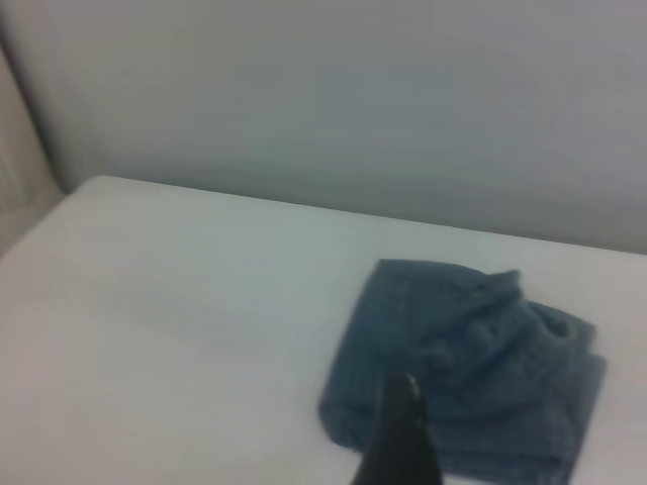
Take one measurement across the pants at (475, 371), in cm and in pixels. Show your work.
Real size ≈ 28.0 cm
Endpoints: (342, 338), (593, 400)
Apparent size = √((593 − 342)² + (400 − 338)²) = 259 px
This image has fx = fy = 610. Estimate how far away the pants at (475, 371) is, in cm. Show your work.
Distance = focal length × real size ÷ apparent size = 610 × 28.0 ÷ 259 = 65.9 cm
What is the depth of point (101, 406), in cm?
72.5
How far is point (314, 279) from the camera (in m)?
0.847
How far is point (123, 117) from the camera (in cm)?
109.6
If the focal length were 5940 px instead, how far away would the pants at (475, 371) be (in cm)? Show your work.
Distance = focal length × real size ÷ apparent size = 5940 × 28.0 ÷ 259 = 642.2 cm
